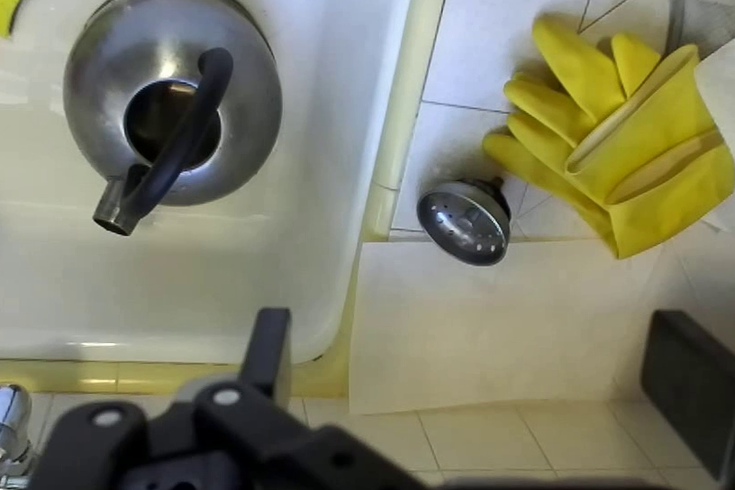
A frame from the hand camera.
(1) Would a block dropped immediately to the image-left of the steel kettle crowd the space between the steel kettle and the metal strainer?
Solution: no
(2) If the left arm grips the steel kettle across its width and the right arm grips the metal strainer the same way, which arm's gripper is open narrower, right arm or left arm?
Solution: right arm
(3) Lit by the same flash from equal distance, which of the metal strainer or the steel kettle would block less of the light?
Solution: the metal strainer
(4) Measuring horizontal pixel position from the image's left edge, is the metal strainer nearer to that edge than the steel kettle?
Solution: no
